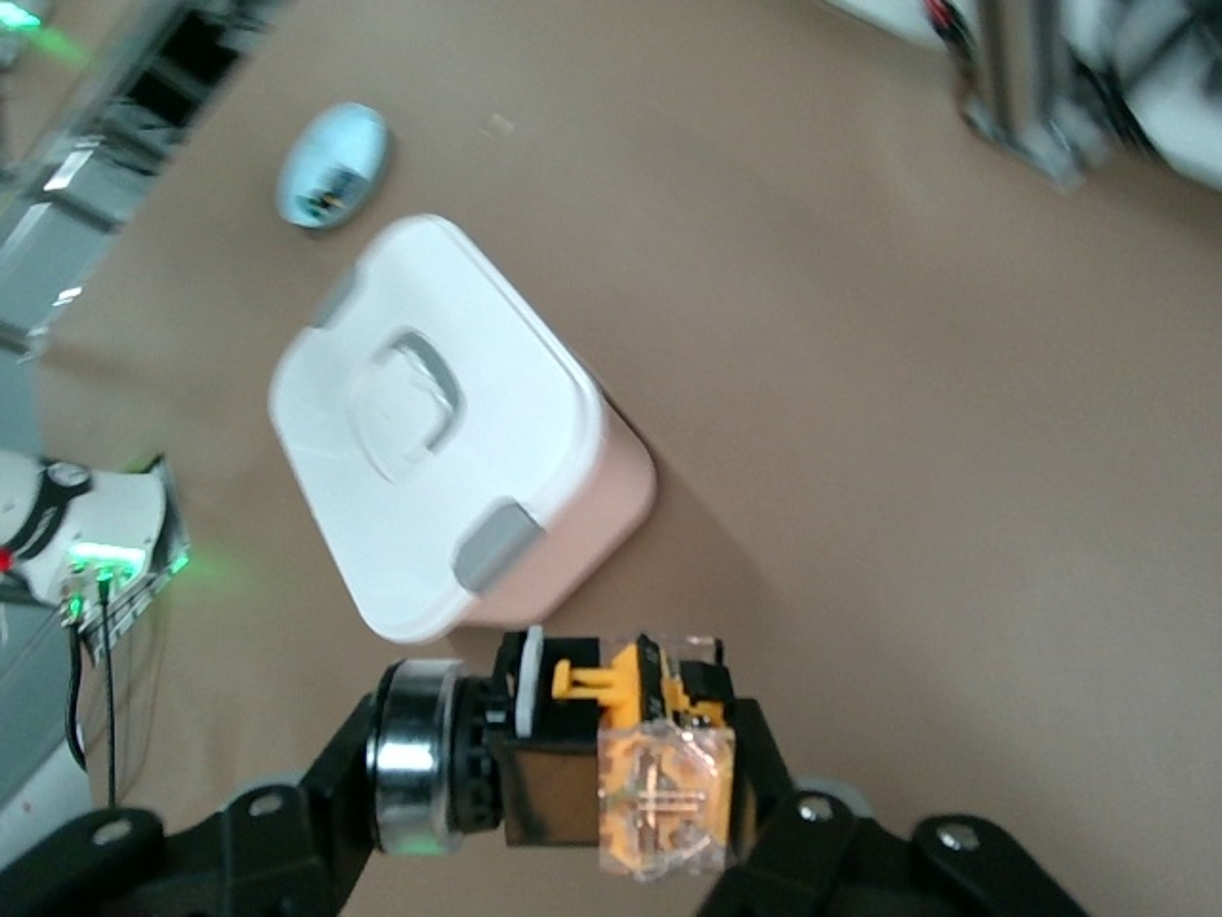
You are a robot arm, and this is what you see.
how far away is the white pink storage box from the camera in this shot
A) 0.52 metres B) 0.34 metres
A
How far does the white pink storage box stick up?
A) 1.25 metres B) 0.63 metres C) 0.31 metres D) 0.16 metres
D
